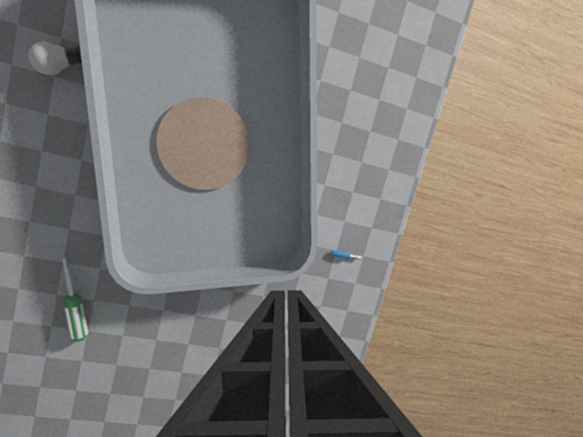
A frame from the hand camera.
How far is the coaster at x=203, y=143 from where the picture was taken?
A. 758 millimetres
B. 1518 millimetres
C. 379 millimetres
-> C
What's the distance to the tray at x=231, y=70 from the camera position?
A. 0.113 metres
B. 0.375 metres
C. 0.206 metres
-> B
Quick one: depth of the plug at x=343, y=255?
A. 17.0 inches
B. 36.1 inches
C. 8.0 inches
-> A
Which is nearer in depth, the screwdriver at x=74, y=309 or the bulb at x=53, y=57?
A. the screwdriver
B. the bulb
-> B
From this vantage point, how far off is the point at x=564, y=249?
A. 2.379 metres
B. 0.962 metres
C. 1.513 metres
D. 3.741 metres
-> C
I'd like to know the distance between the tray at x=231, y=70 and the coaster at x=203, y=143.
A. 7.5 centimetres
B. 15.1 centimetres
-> A
